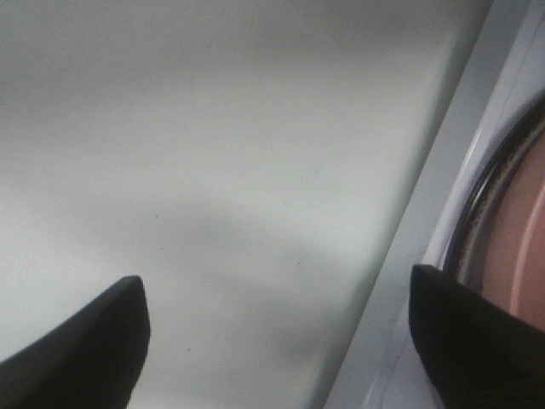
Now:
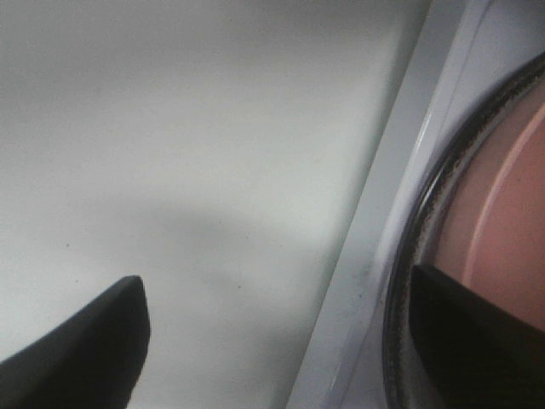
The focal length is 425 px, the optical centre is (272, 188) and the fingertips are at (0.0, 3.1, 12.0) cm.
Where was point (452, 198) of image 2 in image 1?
[501, 200]
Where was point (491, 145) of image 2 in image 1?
out of view
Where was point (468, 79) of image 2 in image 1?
[523, 82]
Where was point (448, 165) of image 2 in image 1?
[502, 160]
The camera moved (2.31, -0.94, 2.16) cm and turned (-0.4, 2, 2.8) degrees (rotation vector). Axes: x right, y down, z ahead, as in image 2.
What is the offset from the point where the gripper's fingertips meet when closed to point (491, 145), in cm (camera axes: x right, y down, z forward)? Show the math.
In image 1: out of view, so can't triangulate
Depth by eye: about 14.6 cm
Right of the camera = (x - centre x) * depth / focal length = (491 - 272) * 14.6 / 425 = 7.5 cm
Down from the camera = (y - centre y) * depth / focal length = (145 - 188) * 14.6 / 425 = -1.5 cm
From the fingertips = (right, down, depth) - fingertips = (7.5, -1.5, 14.6) - (0.0, 3.1, 12.0) = (7.5, -4.6, 2.6) cm
Would the fingertips close on that exact spot? no
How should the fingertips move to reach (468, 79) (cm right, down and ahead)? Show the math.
In image 1: (523, 82)
Lens distortion: small
Without the rotation = (523, 82) rotated by (0.4, -2, -2.8) degrees = (498, 69)
Shift in x = 498 - 468 = 30 px
Pixels from centre = 498 - 272 = 226 px
Depth = (focal length * move right - pixels from centre * move ahead) / shift = (425 * 2.31 - 226 * 2.16) / 30 = (981.75 - 488.16) / 30 = 493.59 / 30 = 16.5 cm
Right of the camera = (x - centre x) * depth / focal length = (468 - 272) * 16.5 / 425 = 7.6 cm
Down from the camera = (y - centre y) * depth / focal length = (79 - 188) * 16.5 / 425 = -4.2 cm
From the fingertips = (right, down, depth) - fingertips = (7.6, -4.2, 16.5) - (0.0, 3.1, 12.0) = (7.6, -7.3, 4.5) cm
Would the fingertips close on that exact spot? no
